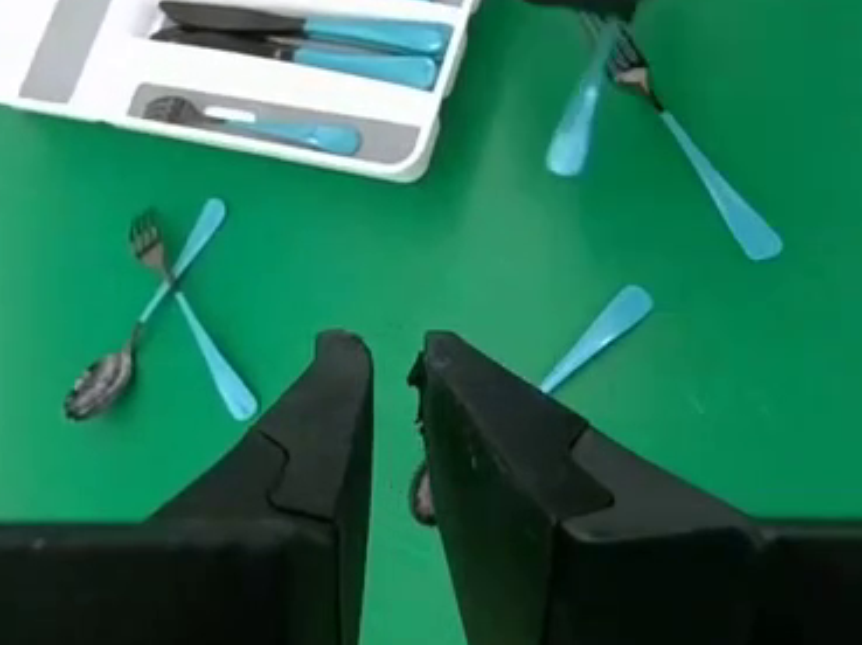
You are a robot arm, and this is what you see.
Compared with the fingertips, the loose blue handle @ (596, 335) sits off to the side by 13.1cm right.
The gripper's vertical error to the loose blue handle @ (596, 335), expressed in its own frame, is 12.3cm down.
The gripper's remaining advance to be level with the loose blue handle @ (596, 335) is 25.7cm.
